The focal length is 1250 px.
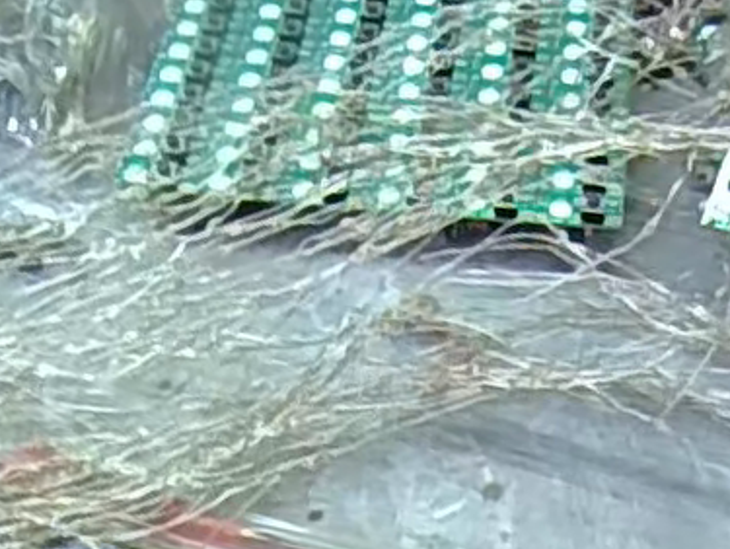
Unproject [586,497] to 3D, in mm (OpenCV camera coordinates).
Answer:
(50, 50, 276)

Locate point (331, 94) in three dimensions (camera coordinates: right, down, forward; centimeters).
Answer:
(-0.9, -4.9, 34.8)

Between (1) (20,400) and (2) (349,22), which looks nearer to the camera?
(1) (20,400)

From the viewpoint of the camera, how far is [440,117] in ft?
1.108

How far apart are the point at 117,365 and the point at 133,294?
0.060 feet

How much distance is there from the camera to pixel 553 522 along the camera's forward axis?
0.891ft

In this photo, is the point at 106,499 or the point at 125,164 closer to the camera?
the point at 106,499

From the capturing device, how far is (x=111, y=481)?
10.82 inches

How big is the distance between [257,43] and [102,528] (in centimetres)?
15.4

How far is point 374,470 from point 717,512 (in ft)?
0.254

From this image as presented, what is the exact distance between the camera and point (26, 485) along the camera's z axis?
0.276 m

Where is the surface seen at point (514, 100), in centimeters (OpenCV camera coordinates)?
(4.1, -4.7, 34.0)

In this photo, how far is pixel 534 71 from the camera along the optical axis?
347 mm

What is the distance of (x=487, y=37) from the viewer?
35.6 cm

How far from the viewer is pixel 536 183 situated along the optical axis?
1.055 ft

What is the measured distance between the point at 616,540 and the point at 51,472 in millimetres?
125

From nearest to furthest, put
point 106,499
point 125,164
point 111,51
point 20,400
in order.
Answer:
point 106,499 < point 20,400 < point 125,164 < point 111,51

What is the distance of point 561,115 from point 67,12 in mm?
138

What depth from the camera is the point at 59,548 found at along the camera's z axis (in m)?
0.265

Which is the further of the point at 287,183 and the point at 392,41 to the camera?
the point at 392,41

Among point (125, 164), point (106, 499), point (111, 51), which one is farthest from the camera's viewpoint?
point (111, 51)

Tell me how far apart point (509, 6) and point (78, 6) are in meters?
0.120

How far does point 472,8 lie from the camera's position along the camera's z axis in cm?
36.4
